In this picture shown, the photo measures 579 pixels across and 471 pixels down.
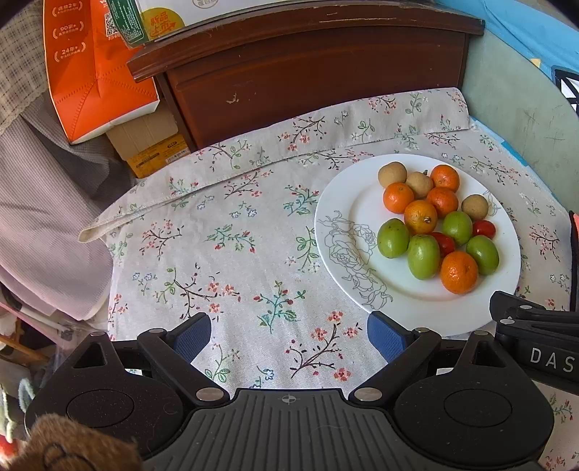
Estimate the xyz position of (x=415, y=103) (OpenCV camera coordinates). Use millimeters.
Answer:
(175, -205, 308)

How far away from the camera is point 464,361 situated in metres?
0.068

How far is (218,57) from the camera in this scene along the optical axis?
0.231 metres

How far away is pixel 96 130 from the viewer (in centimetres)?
30.7

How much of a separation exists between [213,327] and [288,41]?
30.5 centimetres

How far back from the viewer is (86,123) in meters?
0.288

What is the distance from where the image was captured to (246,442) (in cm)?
4.2

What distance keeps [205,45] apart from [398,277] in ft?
0.945

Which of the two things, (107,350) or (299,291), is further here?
(299,291)

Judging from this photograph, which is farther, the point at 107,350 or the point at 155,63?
the point at 155,63

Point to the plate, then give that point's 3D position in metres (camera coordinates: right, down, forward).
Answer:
[347, 203], at (0.055, -0.046, 0.253)

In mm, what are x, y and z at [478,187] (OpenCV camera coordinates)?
(207, -70, 240)

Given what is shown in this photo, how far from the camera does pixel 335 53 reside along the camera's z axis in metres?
0.259

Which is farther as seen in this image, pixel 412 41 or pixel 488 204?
pixel 412 41

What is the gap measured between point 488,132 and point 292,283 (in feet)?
1.276

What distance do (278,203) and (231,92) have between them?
5.78 inches

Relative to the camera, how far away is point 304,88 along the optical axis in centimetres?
29.2

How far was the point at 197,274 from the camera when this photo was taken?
0.806 ft

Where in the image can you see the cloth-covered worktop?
[231,231]
